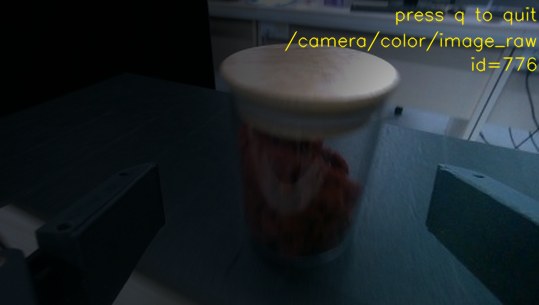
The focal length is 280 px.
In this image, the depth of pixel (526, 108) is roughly 1.3 m.
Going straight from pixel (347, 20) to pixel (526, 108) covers 0.9 m.
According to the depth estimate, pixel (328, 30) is 1.5 m from the camera.
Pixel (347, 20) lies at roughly 1.4 m from the camera.
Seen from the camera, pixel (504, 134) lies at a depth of 1.4 m.
